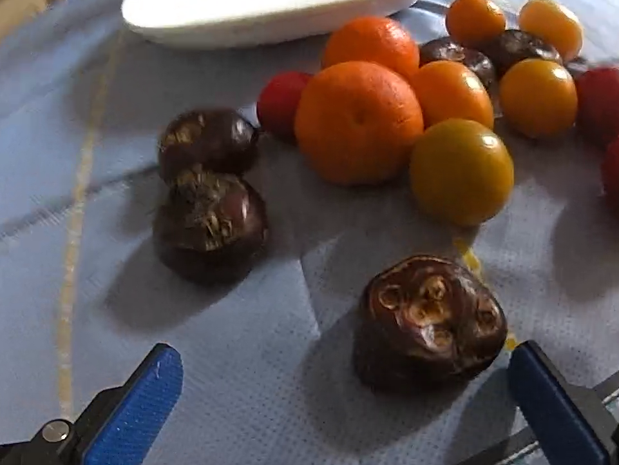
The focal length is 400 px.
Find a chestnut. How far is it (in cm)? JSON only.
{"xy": [430, 323], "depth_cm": 10.2}
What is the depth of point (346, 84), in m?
0.13
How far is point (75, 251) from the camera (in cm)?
15.3
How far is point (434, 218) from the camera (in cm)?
14.5
